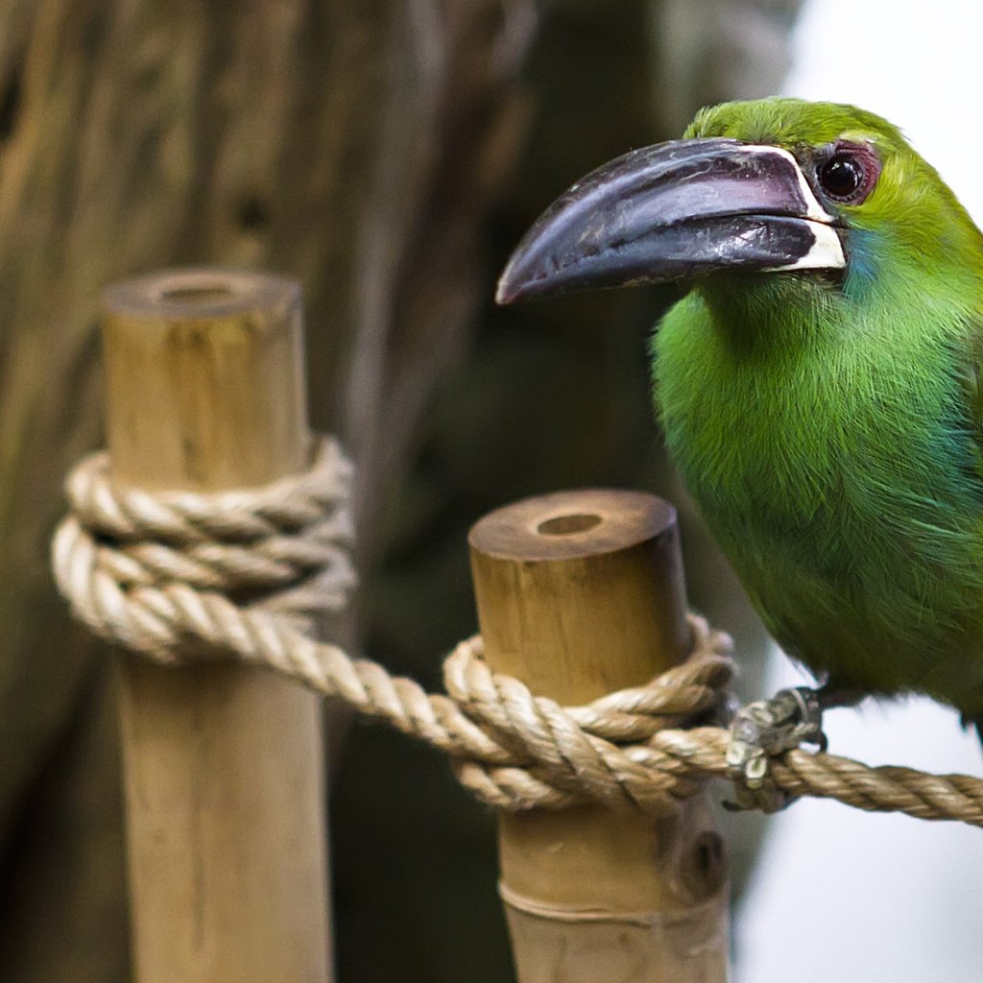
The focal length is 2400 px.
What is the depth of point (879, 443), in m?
0.541
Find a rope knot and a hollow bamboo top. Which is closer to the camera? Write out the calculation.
Rope knot: pixel (203, 556), depth ~ 59.8 cm
Hollow bamboo top: pixel (581, 590), depth ~ 51.8 cm
Comparison: 51.8 < 59.8
Closer: hollow bamboo top
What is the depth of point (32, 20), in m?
0.731
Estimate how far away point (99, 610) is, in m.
0.599
